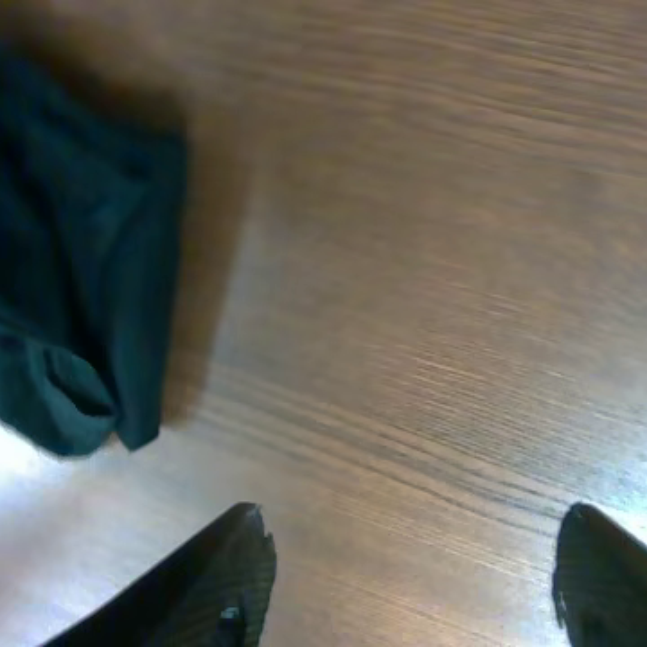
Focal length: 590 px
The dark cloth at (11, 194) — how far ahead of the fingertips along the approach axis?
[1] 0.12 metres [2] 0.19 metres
[2] 0.19 metres
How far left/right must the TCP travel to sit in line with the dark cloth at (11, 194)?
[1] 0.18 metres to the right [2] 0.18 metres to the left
[2] 0.18 metres to the left
